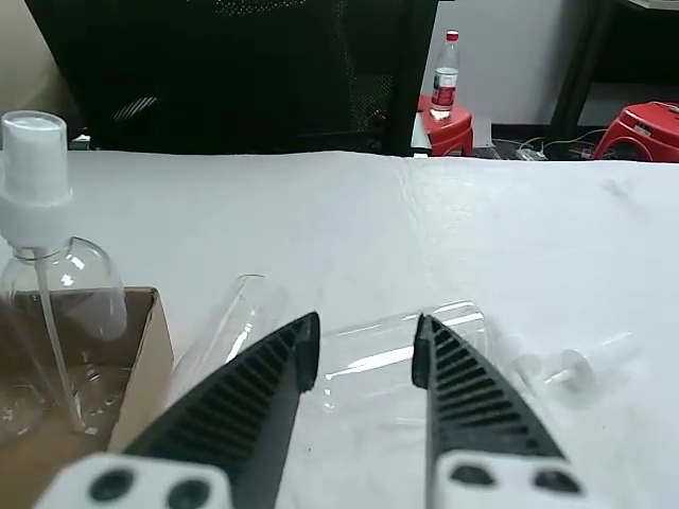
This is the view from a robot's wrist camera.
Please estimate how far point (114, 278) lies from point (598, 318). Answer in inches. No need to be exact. Roughly 11 in
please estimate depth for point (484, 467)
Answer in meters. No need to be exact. Roughly 0.07 m
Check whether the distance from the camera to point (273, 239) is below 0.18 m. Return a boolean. False
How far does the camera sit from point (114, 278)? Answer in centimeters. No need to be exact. Roughly 20 cm
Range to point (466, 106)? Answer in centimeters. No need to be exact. Roughly 184 cm
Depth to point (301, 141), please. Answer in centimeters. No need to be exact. Roughly 59 cm
